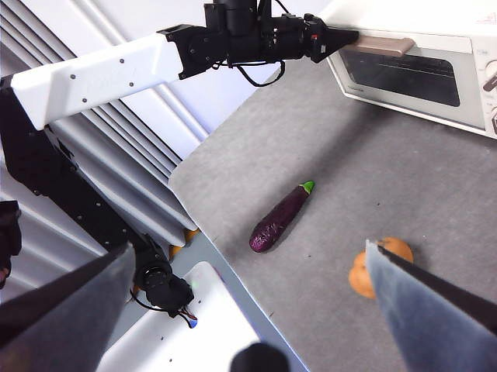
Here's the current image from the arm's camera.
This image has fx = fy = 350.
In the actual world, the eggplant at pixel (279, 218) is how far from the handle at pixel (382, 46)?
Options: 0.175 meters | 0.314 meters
0.314 meters
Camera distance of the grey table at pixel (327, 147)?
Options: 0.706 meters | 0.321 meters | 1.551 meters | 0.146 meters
0.706 meters
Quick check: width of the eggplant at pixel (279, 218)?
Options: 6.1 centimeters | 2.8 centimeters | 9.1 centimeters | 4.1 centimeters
4.1 centimeters
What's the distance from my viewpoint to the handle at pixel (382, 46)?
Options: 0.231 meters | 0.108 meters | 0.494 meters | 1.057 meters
0.494 meters
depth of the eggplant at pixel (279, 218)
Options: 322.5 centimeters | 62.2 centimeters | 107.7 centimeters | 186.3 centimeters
62.2 centimeters
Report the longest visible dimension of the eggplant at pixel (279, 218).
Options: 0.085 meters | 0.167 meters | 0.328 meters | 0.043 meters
0.167 meters
